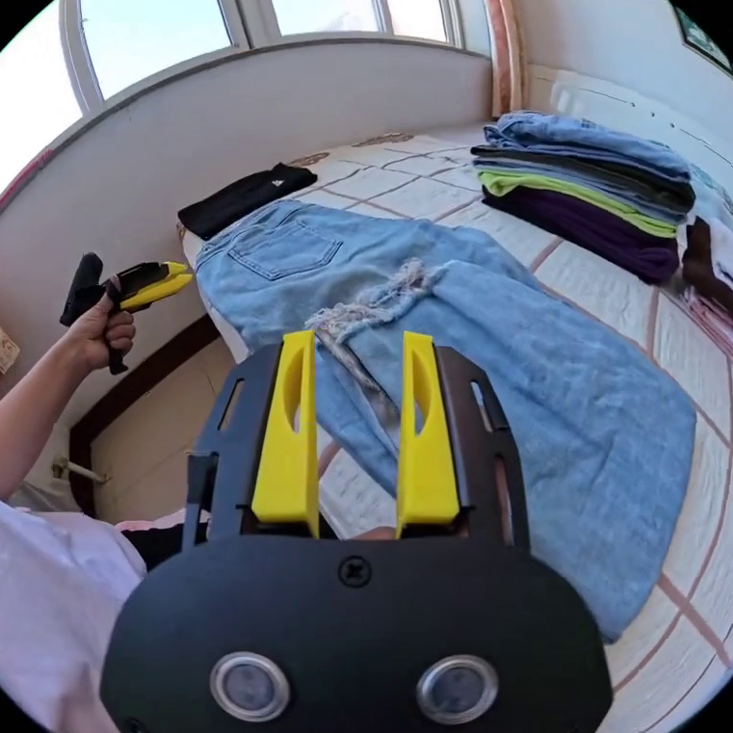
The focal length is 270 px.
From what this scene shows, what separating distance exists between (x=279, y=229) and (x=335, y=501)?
0.425 metres

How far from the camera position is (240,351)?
38.6cm

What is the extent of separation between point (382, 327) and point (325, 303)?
3.28 inches

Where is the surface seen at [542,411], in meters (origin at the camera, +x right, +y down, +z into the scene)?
(0.147, 0.037, 0.196)

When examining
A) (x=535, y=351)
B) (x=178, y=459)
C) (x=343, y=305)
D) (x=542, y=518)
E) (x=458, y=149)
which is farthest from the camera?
(x=178, y=459)

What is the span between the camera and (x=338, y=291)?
0.313 metres

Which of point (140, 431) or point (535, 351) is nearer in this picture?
point (535, 351)

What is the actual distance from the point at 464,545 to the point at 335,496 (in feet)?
0.635

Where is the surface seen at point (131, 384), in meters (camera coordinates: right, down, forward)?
(-1.277, 0.094, 1.131)

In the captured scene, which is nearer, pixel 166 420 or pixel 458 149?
pixel 458 149

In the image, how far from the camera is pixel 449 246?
33.2 centimetres

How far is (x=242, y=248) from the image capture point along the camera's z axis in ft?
1.286

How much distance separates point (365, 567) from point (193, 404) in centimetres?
135.5

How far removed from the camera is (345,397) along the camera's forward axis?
0.787ft

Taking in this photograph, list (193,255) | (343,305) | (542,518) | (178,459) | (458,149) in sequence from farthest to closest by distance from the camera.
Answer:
(178,459) > (458,149) > (193,255) > (343,305) > (542,518)

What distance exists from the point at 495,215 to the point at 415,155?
51.8 centimetres

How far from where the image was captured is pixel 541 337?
0.220 m

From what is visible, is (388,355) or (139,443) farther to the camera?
(139,443)

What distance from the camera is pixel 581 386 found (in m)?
0.189

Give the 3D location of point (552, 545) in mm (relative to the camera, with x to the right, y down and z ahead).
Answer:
(141, 134, 148)

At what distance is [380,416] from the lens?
0.705ft

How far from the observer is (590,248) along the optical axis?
0.349 metres

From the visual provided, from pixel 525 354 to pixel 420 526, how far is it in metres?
0.207
